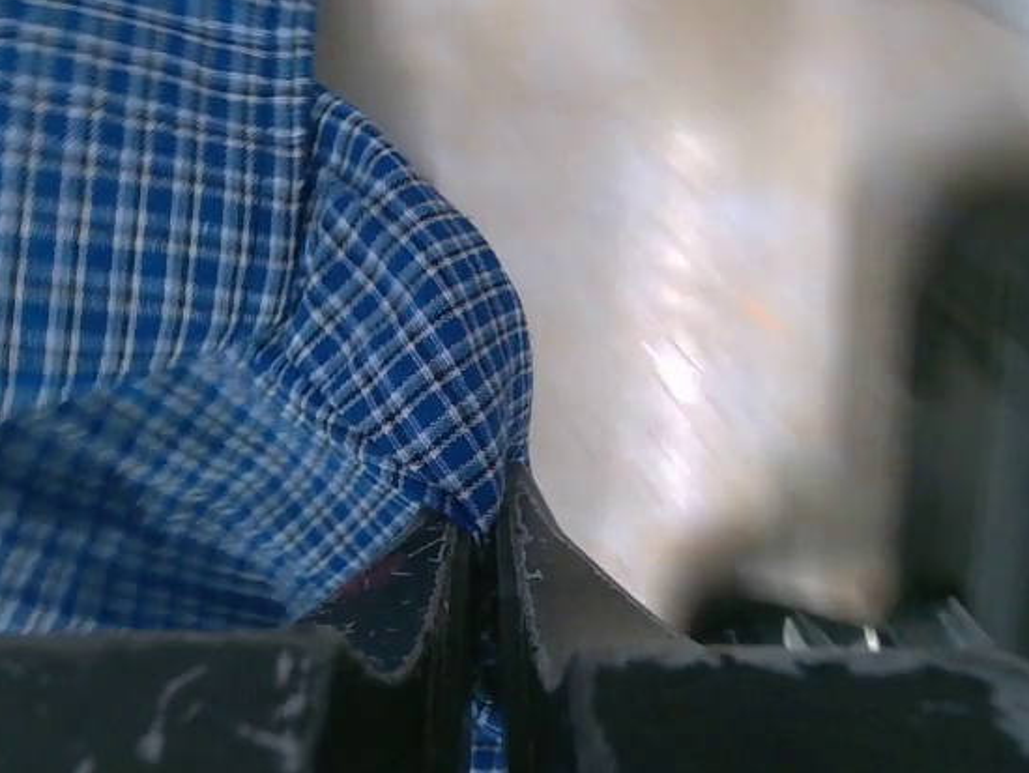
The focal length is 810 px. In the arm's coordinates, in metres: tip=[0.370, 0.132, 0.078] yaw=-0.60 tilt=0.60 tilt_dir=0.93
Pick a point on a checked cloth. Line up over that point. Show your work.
Checked cloth: at (410, 350)
Going straight down, the gripper lands at: (487, 387)
Error right in the picture ~ -0.013 m
Error up in the picture ~ 0.025 m
Picture right, in the arm's axes = (cos(yaw), sin(yaw)) = (cos(-0.60), sin(-0.60)) = (0.825, -0.565)
Picture up, in the arm's axes = (-sin(yaw), cos(yaw)) = (0.565, 0.825)
Move = error right * picture right + error up * picture up = -0.013 * (0.825, -0.565) + 0.025 * (0.565, 0.825) = (0.003, 0.028) m
New position = tip + move = (0.370, 0.132) + (0.003, 0.028) = (0.373, 0.160) m
Distance to move = sqrt(0.003**2 + 0.028**2) = 0.028 m
Already lined up (within 0.02 m)? 0.028 >= 0.02, so no
